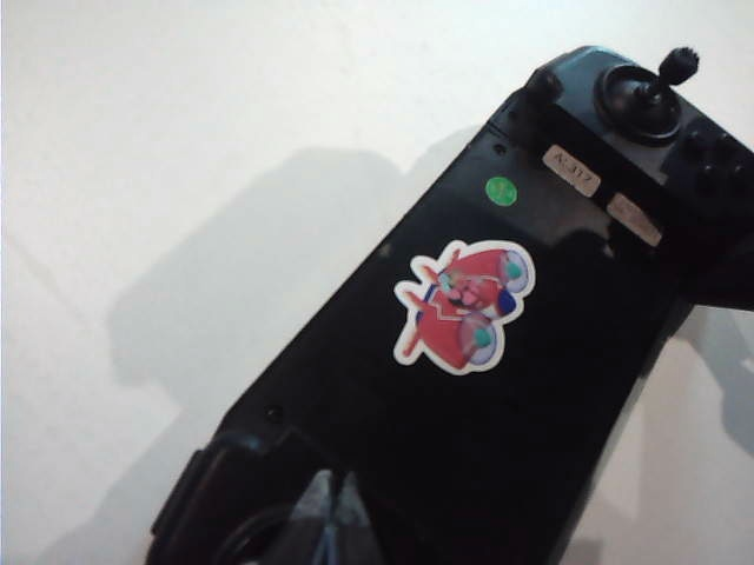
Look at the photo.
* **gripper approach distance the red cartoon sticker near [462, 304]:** 6 centimetres
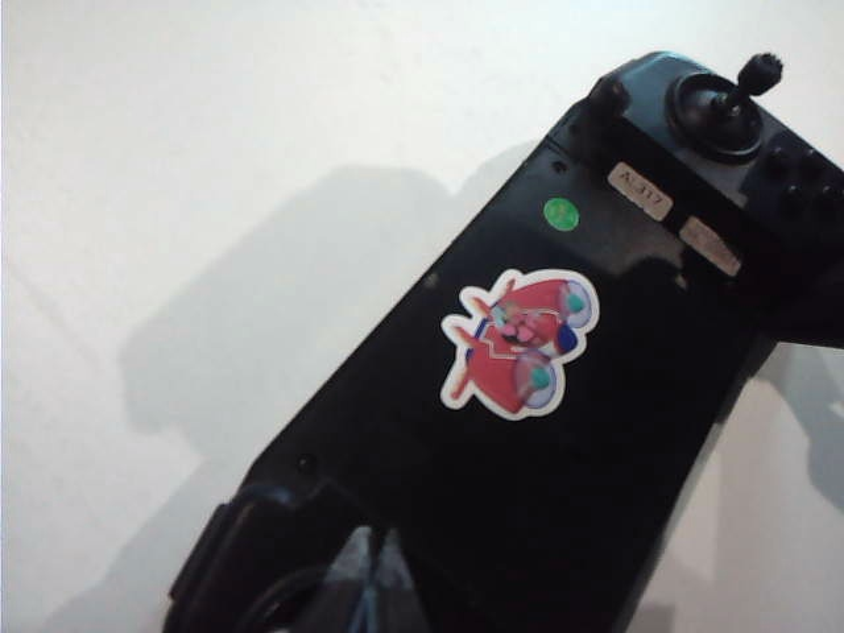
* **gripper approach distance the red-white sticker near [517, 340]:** 6 centimetres
